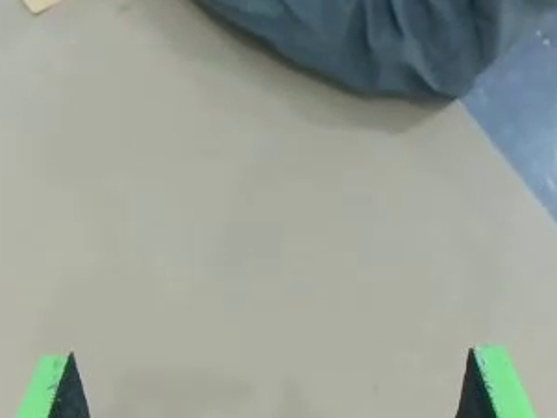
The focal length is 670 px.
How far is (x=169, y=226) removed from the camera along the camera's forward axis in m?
0.466

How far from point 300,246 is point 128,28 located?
0.223 metres

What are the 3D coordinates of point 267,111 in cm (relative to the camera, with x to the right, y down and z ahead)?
(-0.9, -7.4, 51.1)

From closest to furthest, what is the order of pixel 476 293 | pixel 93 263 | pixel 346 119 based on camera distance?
1. pixel 93 263
2. pixel 476 293
3. pixel 346 119

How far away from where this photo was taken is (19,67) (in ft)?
1.608

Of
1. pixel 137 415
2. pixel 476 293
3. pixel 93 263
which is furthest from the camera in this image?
pixel 476 293

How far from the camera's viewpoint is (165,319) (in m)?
0.443

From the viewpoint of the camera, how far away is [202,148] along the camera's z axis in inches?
19.36

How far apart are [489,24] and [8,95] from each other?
14.37 inches

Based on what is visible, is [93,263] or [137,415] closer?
[137,415]

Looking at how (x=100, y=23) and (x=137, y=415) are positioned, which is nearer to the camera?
(x=137, y=415)

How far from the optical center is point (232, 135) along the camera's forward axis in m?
0.499

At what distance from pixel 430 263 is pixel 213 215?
0.163m

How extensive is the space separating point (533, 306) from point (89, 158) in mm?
352

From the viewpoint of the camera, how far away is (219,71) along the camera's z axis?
517 millimetres

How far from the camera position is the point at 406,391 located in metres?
0.451

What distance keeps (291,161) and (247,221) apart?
0.059 meters

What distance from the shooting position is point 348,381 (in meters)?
0.447

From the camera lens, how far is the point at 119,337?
43.4cm

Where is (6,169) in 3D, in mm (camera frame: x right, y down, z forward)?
(-198, -27, 461)

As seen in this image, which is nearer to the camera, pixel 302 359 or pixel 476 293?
pixel 302 359

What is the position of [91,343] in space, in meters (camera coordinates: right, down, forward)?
(-0.124, 0.090, 0.429)

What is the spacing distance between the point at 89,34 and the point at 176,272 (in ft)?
0.681
